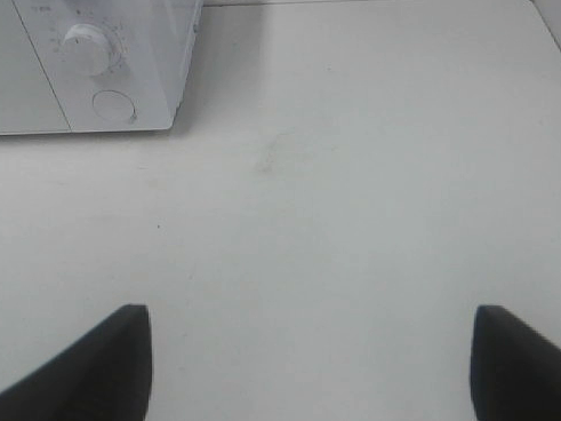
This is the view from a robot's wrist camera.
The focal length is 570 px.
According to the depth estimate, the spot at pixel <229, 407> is 37 centimeters from the camera.
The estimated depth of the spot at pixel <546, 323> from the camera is 39 centimeters.
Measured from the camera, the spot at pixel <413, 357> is 38 centimeters away.
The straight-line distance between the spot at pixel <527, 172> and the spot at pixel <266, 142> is 24 centimeters.
